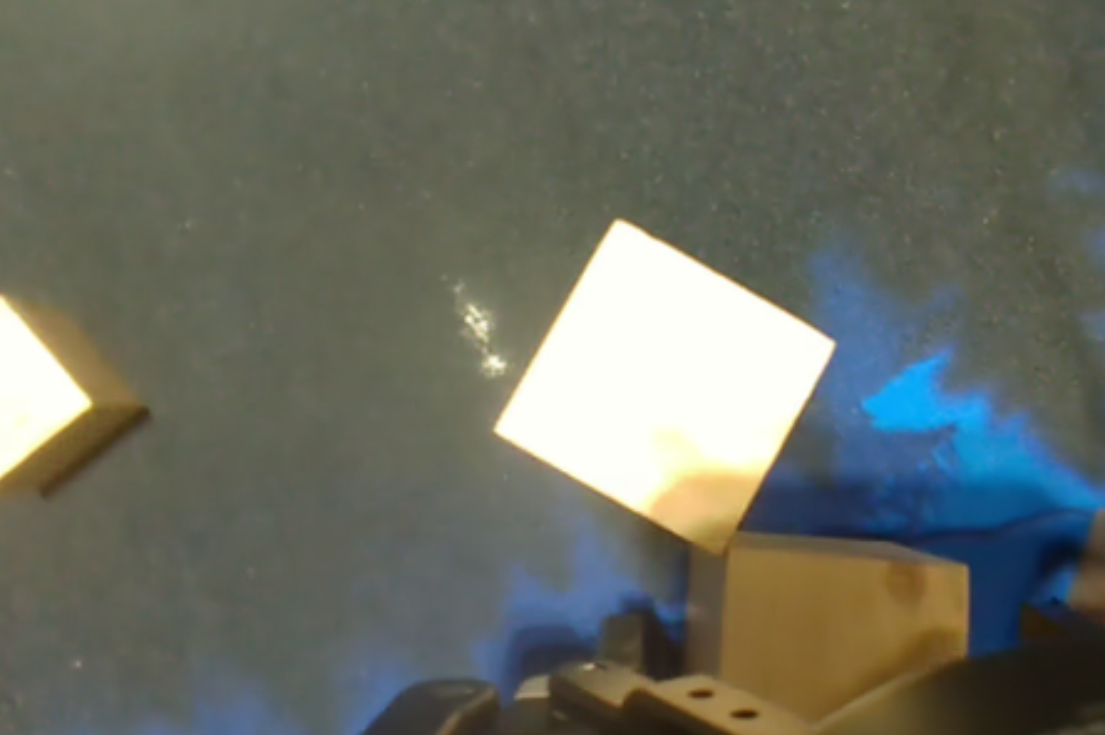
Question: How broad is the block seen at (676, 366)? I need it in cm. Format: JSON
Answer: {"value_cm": 5.0}

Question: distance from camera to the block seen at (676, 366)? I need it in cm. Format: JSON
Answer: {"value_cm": 21.8}

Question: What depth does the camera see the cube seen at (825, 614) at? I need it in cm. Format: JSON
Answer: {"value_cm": 21.8}

